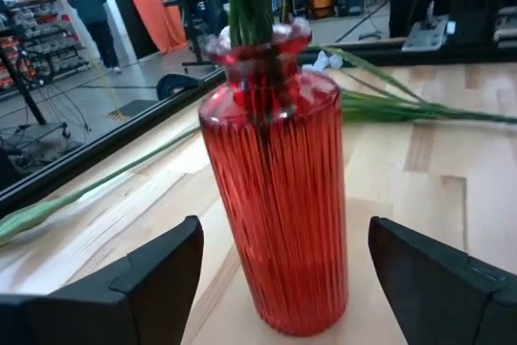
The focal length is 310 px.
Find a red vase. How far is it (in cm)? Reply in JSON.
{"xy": [270, 114], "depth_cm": 9.3}
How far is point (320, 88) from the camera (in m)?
0.100
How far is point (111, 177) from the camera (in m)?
0.303
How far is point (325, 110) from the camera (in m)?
0.099
